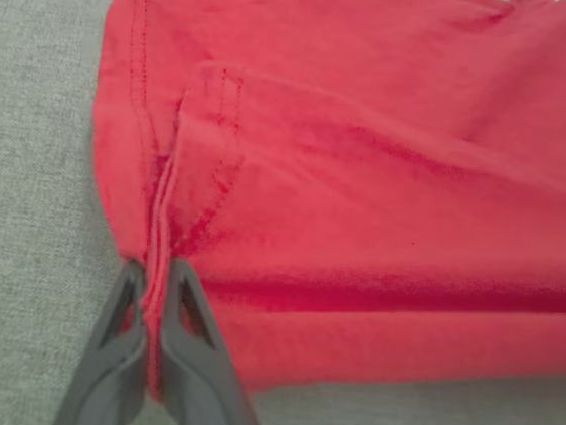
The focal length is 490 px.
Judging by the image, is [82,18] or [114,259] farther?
[82,18]

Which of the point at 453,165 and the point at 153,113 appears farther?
the point at 453,165

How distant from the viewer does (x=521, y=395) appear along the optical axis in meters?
0.15

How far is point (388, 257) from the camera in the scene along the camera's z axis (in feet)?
0.51

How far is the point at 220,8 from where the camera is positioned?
215mm

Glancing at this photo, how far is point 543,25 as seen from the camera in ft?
0.91

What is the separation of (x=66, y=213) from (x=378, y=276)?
91mm

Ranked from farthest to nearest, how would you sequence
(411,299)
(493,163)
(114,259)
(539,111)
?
(539,111) > (493,163) > (411,299) > (114,259)

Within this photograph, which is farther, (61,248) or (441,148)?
(441,148)

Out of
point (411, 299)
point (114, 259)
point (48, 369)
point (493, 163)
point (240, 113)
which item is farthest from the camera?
point (493, 163)

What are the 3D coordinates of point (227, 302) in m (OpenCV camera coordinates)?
(-0.014, 0.024, 0.129)

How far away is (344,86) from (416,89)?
0.104ft

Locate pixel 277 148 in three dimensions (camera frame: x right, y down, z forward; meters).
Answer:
(-0.002, -0.022, 0.175)

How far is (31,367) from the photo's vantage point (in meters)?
0.11

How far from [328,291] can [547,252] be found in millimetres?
76

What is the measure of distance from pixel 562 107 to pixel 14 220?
9.07 inches

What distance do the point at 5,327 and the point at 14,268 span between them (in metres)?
0.02

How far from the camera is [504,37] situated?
0.885ft

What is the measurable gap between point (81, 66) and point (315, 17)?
0.11 meters

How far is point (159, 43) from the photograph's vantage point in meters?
0.19

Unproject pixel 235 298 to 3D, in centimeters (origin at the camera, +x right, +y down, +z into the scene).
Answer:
(-1.2, 2.3, 13.1)

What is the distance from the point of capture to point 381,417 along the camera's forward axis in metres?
0.13

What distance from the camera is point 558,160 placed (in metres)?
0.23
